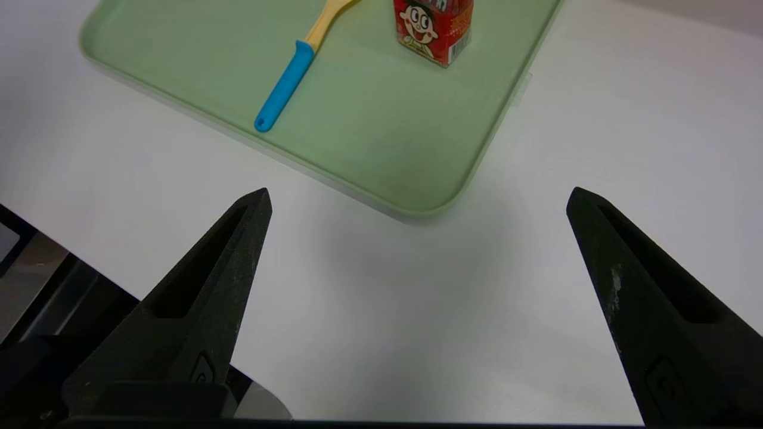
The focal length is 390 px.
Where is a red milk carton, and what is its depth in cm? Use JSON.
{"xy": [433, 19], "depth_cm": 25.4}
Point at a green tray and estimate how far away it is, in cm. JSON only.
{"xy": [388, 123], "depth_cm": 28.7}
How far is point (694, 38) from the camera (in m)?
0.271
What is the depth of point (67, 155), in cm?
32.9
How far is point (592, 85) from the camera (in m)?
0.273
